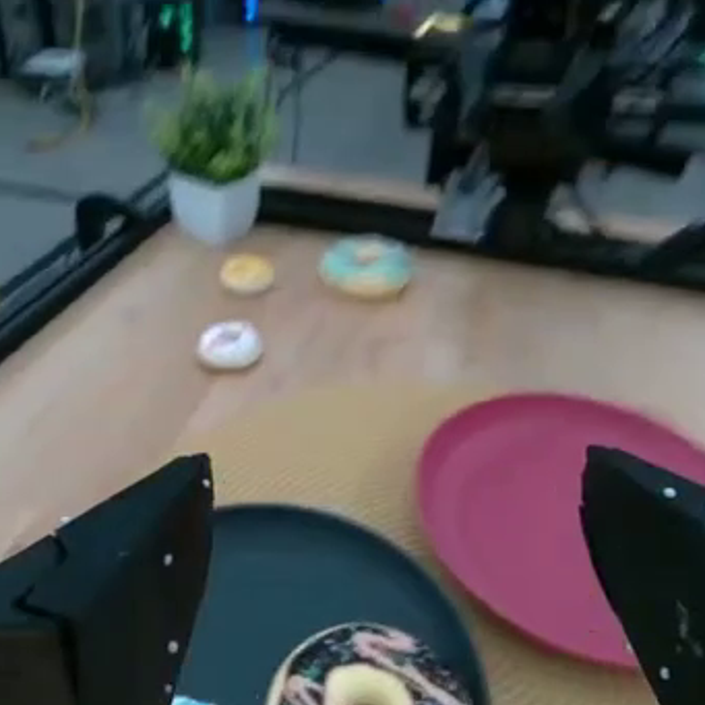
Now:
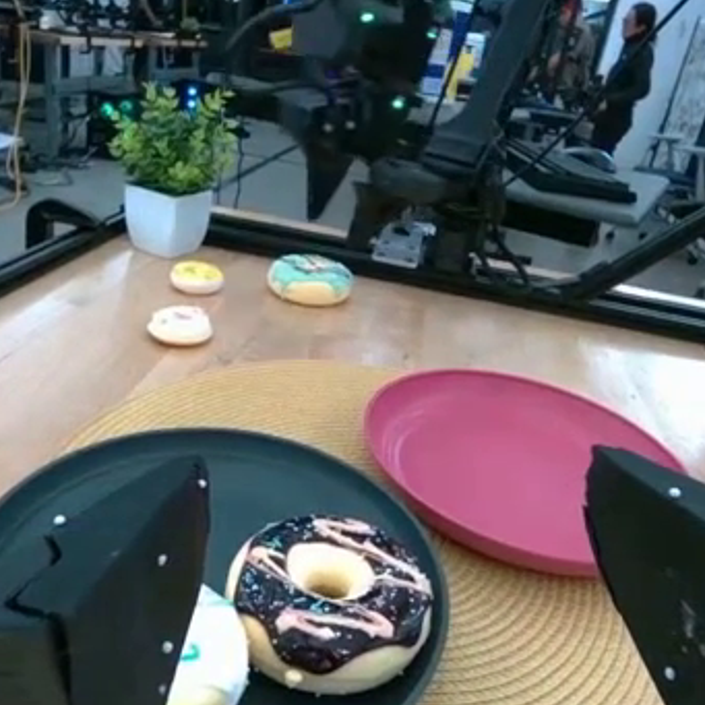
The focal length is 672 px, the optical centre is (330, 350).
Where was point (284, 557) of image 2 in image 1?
[321, 688]
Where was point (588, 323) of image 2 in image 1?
[676, 293]
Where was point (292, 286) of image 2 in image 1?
[345, 282]
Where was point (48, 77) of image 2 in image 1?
out of view
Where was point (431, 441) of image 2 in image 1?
[487, 487]
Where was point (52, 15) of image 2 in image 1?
out of view
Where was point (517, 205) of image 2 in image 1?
[599, 144]
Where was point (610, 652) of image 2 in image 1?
out of view
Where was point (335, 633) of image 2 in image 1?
out of view
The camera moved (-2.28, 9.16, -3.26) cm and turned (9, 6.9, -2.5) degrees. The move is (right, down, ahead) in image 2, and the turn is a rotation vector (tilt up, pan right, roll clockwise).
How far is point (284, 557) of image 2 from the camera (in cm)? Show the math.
In image 1: (321, 688)
Lens distortion: small
With the camera's turn undone = (321, 688) rotated by (-9, -6.9, 2.5) degrees = (215, 835)
Disparity in y = 835 - 557 = 278 px
Pixels from centre = 835 - 350 = 485 px
Depth = (focal length × move down - pixels from centre × move ahead) / disparity = (672 × 9.16 - 485 × (-3.26)) / 278 = (6155.52 - (-1581.1)) / 278 = 7736.62 / 278 = 27.8 cm
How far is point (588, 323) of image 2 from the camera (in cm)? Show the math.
In image 1: (676, 293)
Lens distortion: small
With the camera's turn undone = (676, 293) rotated by (-9, -6.9, 2.5) degrees = (579, 412)
Disparity in y = 412 - 323 = 89 px
Pixels from centre = 412 - 350 = 62 px
Depth = (focal length × move down - pixels from centre × move ahead) / disparity = (672 × 9.16 - 62 × (-3.26)) / 89 = (6155.52 - (-202.12)) / 89 = 6357.64 / 89 = 71.4 cm
